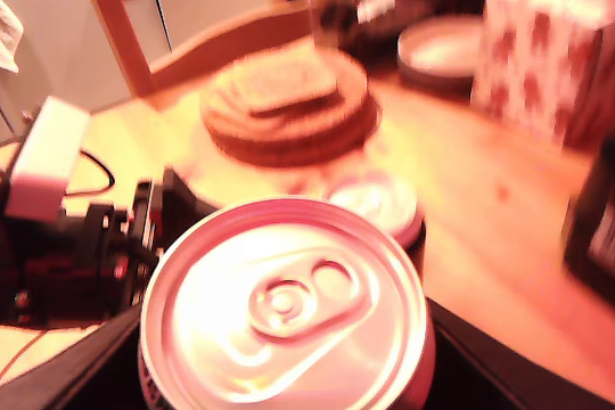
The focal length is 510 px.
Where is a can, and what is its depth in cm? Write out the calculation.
Pixel: (287, 343)
Edge pixels: (140, 335), (433, 335)
Size in pixels = 433 − 140 = 293 px
True size ≈ 5.4 cm
Distance = focal length × true size / size in pixels = 510 × 5.4 / 293 = 9.4 cm
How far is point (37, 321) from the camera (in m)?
0.276
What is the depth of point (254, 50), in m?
0.716
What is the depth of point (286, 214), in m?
0.116
